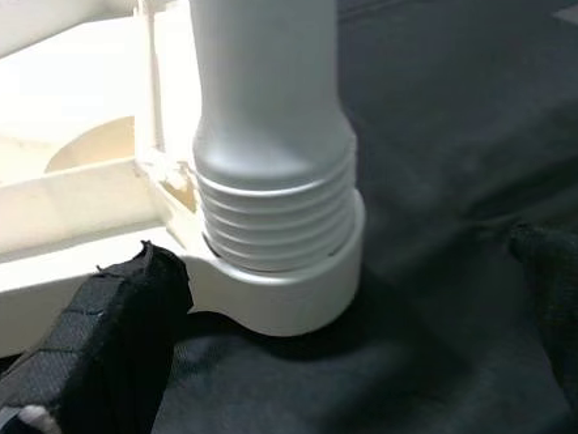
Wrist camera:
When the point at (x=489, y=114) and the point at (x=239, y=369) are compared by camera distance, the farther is the point at (x=489, y=114).
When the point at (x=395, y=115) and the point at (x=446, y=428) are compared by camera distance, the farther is the point at (x=395, y=115).
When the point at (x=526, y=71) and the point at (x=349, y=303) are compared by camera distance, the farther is the point at (x=526, y=71).
